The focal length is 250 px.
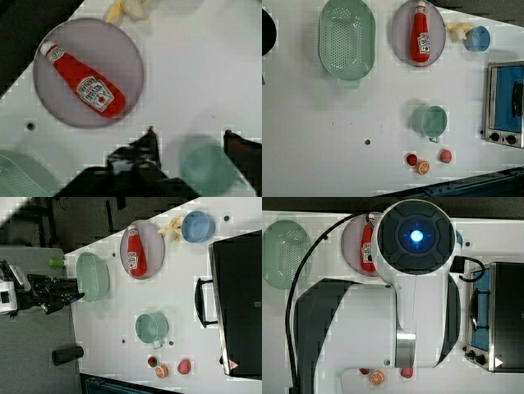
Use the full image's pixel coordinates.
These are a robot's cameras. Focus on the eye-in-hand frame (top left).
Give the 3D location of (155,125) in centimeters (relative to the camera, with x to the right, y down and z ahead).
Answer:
(5.5, 5.9, 55.8)

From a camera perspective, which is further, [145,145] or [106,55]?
[106,55]

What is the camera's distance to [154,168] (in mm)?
109

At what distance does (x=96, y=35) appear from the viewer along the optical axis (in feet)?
1.777

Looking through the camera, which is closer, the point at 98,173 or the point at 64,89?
the point at 98,173

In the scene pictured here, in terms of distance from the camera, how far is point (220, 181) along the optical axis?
1.828 ft

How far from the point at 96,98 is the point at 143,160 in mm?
409

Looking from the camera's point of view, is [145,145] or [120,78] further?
[120,78]

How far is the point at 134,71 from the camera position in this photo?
0.546 m

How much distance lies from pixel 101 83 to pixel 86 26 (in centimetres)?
12.8

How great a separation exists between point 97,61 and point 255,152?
0.439 m

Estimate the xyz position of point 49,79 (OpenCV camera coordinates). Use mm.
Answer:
(-173, -41, 546)

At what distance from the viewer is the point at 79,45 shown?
0.540 m

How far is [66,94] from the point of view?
1.791 feet

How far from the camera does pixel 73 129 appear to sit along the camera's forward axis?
21.95 inches

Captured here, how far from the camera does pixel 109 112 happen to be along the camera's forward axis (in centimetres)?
51.9

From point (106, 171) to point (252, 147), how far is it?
0.289 ft
